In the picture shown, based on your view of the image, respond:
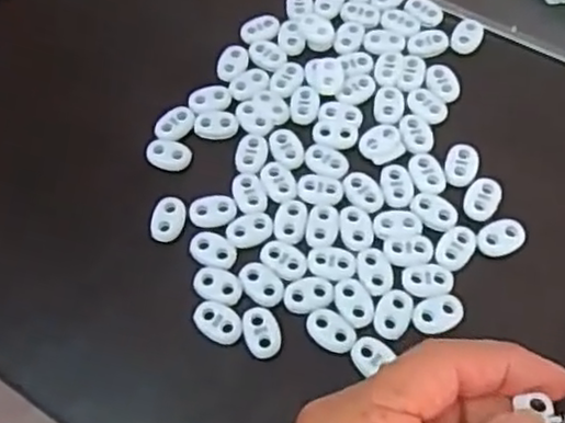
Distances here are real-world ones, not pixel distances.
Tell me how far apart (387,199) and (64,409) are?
173mm

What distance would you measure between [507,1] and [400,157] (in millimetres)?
124

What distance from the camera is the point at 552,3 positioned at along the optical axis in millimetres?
406

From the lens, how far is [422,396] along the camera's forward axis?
0.759 ft

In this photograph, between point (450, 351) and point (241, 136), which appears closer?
point (450, 351)

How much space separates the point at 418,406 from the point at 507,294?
0.124 metres

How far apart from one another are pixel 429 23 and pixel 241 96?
11.4 centimetres

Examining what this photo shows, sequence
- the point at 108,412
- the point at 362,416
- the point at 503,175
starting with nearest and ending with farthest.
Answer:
the point at 362,416 < the point at 108,412 < the point at 503,175

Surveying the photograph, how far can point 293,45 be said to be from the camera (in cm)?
40.1

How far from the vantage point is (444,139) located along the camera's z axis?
37.1 centimetres

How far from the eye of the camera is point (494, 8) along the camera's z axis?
412 millimetres

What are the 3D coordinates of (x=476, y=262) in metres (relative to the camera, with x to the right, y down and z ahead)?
(0.088, 0.023, 0.344)

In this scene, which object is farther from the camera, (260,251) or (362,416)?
(260,251)

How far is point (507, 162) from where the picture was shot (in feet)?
1.200

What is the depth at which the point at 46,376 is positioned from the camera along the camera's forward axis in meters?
0.319

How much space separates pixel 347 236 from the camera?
348 millimetres

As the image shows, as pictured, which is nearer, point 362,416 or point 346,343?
point 362,416

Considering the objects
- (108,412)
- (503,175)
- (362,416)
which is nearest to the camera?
(362,416)

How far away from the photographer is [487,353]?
0.794 ft

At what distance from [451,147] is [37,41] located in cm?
23.1

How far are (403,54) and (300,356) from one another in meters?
0.174

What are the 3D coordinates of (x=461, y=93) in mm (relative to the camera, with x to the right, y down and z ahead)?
(93, -62, 385)

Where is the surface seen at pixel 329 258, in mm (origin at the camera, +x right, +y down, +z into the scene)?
(21, 21, 343)
